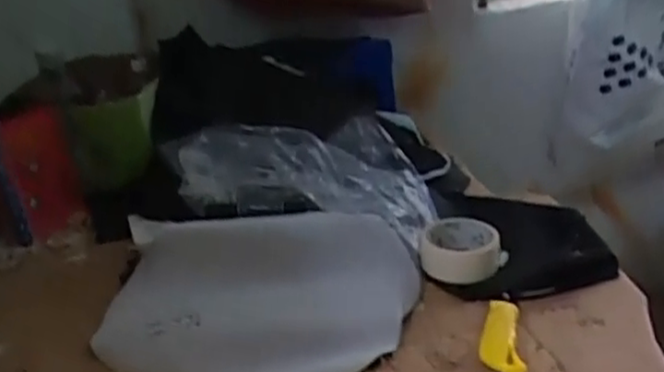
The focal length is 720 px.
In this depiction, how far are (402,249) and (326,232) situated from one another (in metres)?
0.10

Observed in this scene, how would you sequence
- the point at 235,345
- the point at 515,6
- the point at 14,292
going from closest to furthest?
1. the point at 235,345
2. the point at 14,292
3. the point at 515,6

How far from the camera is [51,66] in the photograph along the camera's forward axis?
1068mm

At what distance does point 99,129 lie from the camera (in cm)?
97.1

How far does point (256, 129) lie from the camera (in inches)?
37.49

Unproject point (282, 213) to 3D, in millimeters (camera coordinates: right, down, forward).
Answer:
(-65, 36, 944)

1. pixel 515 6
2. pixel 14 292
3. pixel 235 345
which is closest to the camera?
pixel 235 345

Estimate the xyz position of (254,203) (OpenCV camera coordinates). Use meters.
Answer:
(-0.102, 0.023, 0.952)

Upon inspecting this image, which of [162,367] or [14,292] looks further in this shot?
[14,292]

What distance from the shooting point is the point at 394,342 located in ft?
2.59

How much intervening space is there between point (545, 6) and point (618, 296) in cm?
109.4

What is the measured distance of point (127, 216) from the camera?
1027 millimetres

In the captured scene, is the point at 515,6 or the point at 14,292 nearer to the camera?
the point at 14,292

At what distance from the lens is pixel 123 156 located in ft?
3.21

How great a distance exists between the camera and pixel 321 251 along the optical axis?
3.033 feet

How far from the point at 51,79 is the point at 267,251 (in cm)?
44.4

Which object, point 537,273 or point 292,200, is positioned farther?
point 292,200

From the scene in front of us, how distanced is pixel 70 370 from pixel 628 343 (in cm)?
60.6

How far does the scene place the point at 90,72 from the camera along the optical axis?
1.15m

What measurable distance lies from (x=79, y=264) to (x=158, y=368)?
0.25 metres

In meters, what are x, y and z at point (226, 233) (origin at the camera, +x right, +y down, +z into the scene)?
(-0.136, 0.061, 0.921)

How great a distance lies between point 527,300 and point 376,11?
0.72 meters

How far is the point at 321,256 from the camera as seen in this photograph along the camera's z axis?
3.024 feet
